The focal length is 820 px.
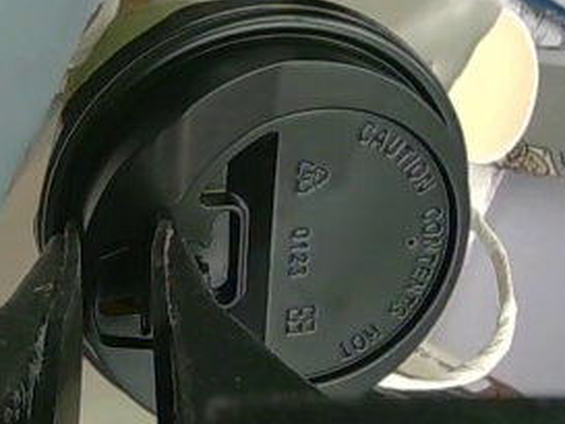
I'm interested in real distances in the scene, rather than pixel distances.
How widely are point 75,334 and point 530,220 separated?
68.6cm

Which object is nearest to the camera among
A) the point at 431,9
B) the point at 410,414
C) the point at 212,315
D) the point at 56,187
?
the point at 410,414

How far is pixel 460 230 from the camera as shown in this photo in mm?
168

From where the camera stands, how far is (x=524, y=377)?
27.65 inches

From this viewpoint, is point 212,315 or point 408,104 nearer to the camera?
point 212,315

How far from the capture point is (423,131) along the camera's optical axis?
0.507ft

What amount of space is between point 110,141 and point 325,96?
3.9 cm

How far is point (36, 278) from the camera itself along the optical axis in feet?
0.381

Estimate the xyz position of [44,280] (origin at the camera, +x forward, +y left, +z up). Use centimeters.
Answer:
(11.4, 3.4, -1.0)

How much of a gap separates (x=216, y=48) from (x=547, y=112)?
57.5 centimetres

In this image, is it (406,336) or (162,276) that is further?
(406,336)

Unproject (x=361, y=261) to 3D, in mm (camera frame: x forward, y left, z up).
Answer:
(164, -15, -9)

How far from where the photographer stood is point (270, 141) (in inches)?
5.72

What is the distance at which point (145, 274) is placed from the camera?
0.147m

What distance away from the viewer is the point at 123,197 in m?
0.139

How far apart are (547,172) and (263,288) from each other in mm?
585

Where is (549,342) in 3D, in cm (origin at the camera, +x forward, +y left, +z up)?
(70.3, -21.1, -10.3)

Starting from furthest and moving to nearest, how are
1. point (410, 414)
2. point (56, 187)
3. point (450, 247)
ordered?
point (450, 247), point (56, 187), point (410, 414)

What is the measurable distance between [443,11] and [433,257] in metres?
0.131

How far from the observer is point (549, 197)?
0.753 metres

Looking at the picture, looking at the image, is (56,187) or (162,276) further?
(56,187)

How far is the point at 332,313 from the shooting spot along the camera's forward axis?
167 mm
